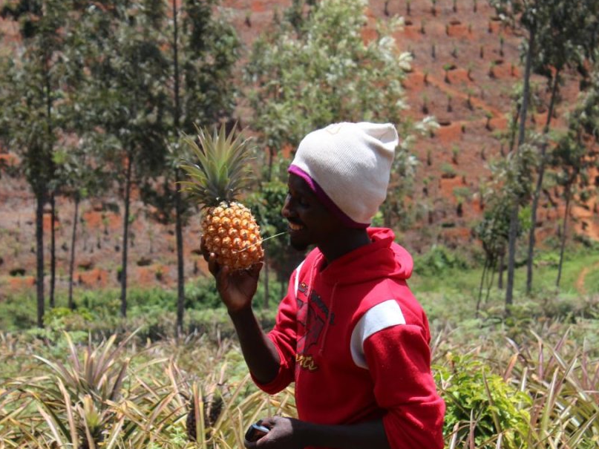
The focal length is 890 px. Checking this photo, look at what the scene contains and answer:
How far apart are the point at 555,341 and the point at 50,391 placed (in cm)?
565

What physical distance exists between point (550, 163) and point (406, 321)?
24533 millimetres

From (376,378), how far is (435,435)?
9.2 inches

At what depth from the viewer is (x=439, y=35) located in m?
48.3

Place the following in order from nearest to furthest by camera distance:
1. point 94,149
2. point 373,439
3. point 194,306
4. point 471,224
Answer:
point 373,439, point 94,149, point 194,306, point 471,224

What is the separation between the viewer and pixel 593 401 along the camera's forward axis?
5.03 m

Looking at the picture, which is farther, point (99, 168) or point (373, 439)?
point (99, 168)

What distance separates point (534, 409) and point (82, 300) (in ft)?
87.0

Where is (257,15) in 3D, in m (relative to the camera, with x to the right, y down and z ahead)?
(-2.30, -11.36, 48.37)

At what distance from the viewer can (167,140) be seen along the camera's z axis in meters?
17.6

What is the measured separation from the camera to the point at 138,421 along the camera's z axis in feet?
15.8

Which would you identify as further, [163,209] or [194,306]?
[194,306]

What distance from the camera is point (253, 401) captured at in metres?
5.24

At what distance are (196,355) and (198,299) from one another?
21.2m

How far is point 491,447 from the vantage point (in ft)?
15.4

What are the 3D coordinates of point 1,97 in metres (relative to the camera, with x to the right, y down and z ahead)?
(-6.56, -2.79, 19.56)

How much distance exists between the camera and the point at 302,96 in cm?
2066

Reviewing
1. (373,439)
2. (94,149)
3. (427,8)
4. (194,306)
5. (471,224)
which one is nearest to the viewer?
(373,439)

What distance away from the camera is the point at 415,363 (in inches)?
101

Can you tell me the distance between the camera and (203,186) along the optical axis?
282cm

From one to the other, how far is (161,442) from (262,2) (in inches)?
1851

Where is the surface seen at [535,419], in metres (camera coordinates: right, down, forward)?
(1.23, 1.02, 4.66)
